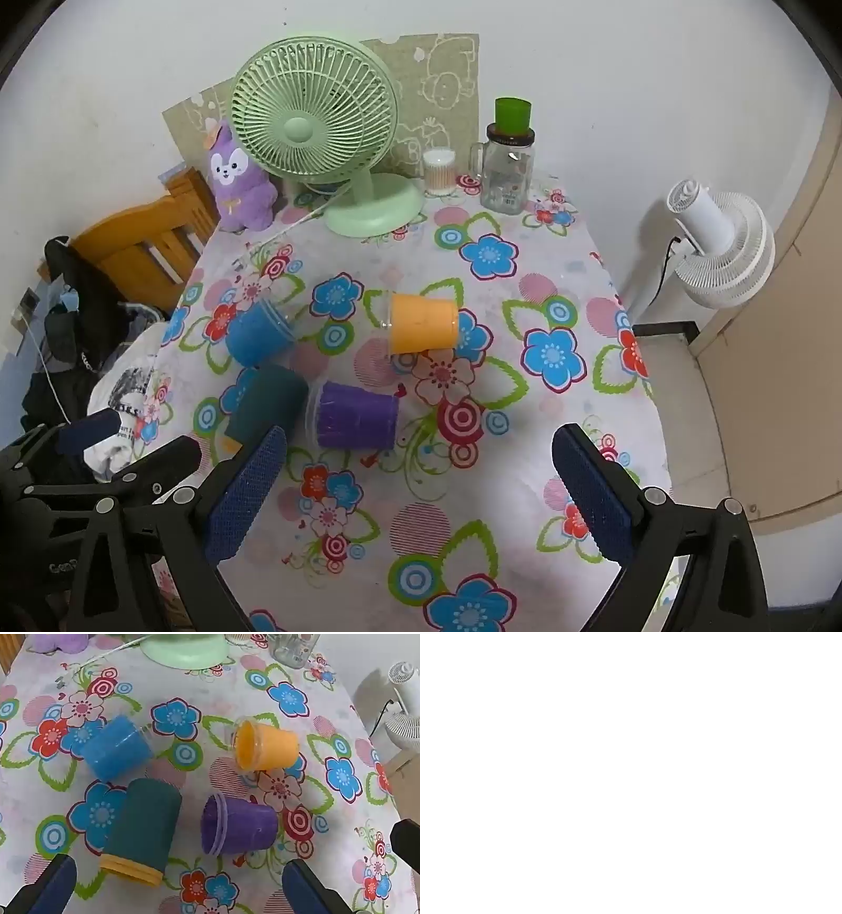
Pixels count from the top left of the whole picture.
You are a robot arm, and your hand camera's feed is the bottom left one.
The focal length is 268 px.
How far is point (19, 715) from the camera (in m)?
0.377
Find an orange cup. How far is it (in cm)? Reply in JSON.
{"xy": [266, 745], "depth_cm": 31.4}
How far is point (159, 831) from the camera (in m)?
0.268
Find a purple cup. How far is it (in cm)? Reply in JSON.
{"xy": [238, 825], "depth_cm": 26.0}
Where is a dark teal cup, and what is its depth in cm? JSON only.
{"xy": [142, 827], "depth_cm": 26.3}
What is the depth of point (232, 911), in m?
0.279
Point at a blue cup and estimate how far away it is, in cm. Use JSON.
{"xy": [117, 748], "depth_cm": 29.9}
